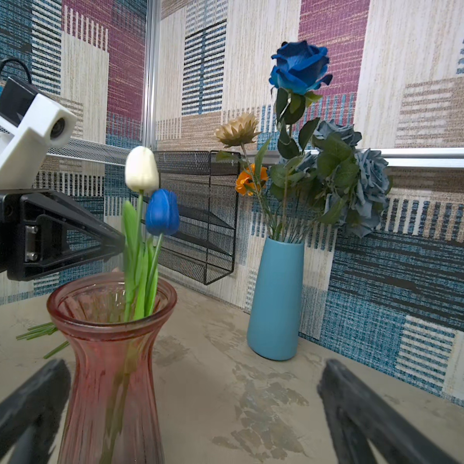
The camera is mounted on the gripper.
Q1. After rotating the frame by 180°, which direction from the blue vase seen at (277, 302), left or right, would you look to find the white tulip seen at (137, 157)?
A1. right

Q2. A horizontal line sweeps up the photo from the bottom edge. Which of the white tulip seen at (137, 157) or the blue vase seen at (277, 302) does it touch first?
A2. the blue vase

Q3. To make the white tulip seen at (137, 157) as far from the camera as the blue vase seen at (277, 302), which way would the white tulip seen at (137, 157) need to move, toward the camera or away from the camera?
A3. away from the camera

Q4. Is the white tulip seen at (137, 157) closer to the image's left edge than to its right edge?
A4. yes

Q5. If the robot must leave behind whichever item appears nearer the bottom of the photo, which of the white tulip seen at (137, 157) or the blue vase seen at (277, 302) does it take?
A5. the white tulip

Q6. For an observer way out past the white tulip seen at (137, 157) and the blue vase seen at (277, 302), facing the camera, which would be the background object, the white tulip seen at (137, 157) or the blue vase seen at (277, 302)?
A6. the white tulip

